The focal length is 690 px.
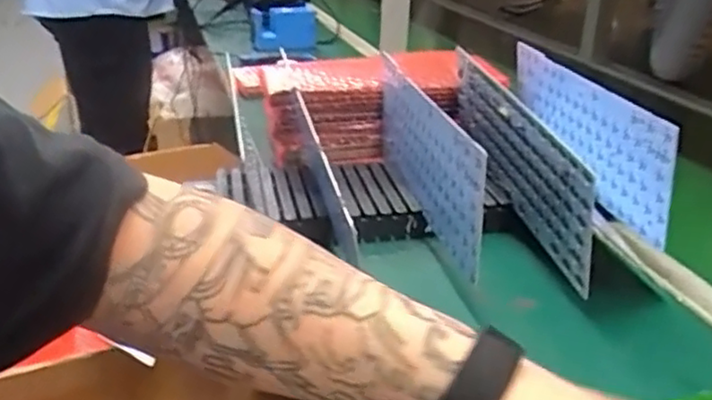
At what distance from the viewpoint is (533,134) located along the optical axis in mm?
612

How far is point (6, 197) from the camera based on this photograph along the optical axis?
0.888 feet

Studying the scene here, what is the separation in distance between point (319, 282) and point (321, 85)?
485 millimetres

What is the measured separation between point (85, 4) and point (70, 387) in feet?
3.575

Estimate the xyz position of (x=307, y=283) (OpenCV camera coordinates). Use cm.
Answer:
(-2.3, 4.0, 32.4)

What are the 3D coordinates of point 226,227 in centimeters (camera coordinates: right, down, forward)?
(-6.3, 1.3, 33.3)

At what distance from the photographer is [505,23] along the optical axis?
1.925m

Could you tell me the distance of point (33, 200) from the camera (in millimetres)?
282

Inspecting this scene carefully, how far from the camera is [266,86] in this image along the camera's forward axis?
2.699ft

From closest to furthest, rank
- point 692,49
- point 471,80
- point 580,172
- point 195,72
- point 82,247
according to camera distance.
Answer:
point 82,247, point 580,172, point 471,80, point 692,49, point 195,72

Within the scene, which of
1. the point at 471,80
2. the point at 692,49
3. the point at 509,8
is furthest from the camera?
the point at 509,8

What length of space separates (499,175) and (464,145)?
0.199 metres

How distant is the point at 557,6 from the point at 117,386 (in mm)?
1623

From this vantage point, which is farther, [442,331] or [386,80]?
[386,80]

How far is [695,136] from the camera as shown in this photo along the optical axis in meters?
1.050

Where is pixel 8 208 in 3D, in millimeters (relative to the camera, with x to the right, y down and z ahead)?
(-137, 3, 270)

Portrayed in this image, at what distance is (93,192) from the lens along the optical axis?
0.317 m

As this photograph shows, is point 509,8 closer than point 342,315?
No

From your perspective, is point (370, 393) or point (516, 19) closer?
point (370, 393)

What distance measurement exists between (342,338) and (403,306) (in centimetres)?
3.3

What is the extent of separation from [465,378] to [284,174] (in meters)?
0.473

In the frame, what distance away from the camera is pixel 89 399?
0.753 m

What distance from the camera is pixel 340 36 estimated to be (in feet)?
5.181
